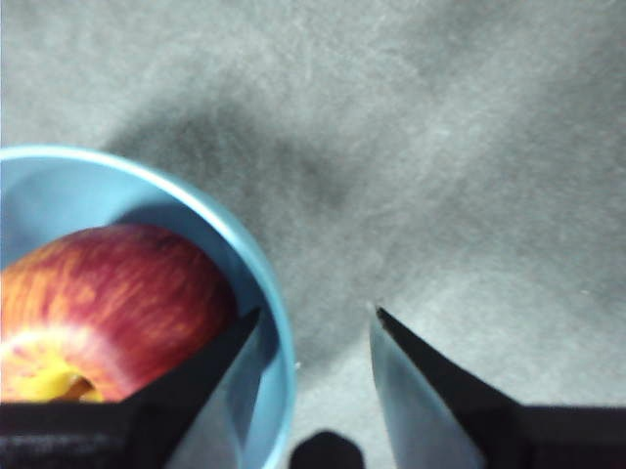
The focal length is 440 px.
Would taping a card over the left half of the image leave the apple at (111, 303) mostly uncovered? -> No.
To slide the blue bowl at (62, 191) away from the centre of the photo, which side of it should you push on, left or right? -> Right.
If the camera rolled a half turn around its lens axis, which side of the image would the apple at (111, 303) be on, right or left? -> Right.
